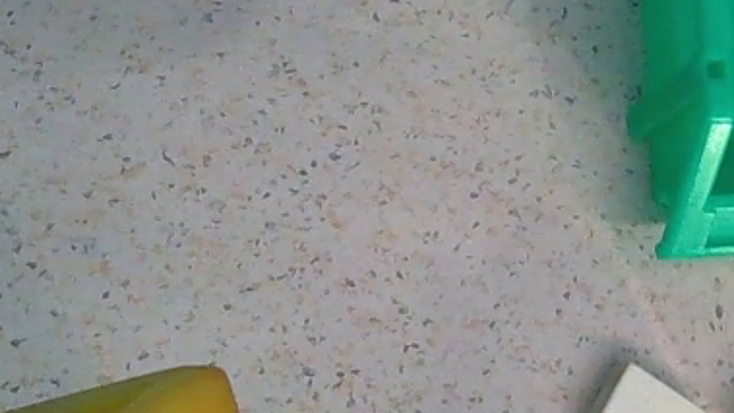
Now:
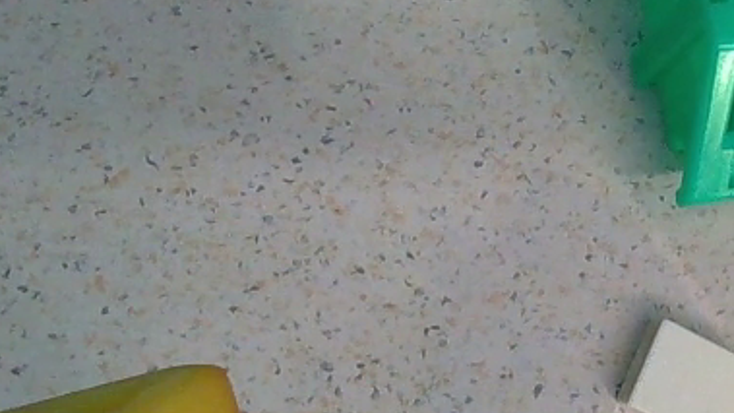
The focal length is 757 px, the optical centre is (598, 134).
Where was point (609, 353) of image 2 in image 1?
[574, 389]
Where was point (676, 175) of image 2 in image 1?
[658, 227]
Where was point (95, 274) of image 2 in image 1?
[102, 259]
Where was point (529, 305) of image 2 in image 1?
[506, 334]
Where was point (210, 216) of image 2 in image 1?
[216, 216]
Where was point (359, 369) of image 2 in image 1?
[338, 377]
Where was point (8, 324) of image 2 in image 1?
[13, 297]
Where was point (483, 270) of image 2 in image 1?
[466, 296]
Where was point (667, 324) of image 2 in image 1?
[632, 367]
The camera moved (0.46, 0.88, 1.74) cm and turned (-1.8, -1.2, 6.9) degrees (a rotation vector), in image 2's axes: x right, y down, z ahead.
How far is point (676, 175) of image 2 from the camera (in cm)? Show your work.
In image 1: (658, 227)
Lens distortion: small
Without the rotation = (658, 227) rotated by (1.8, 1.2, -6.9) degrees = (683, 194)
Parallax in y = 194 - 175 = 19 px
Pixels from centre = 194 - 134 = 60 px
Depth = (focal length * move down - pixels from centre * move ahead) / parallax = (757 * 0.88 - 60 * 1.74) / 19 = (666.16 - 104.4) / 19 = 561.76 / 19 = 29.6 cm
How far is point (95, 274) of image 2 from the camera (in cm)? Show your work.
In image 1: (102, 259)
Lens distortion: small
Without the rotation = (102, 259) rotated by (1.8, 1.2, -6.9) degrees = (144, 290)
Parallax in x = 144 - 95 = 49 px
Pixels from centre = 144 - 598 = -454 px
Depth = (focal length * move right - pixels from centre * move ahead) / parallax = (757 * 0.46 - (-454) * 1.74) / 49 = (348.22 - (-789.96)) / 49 = 1138.18 / 49 = 23.2 cm
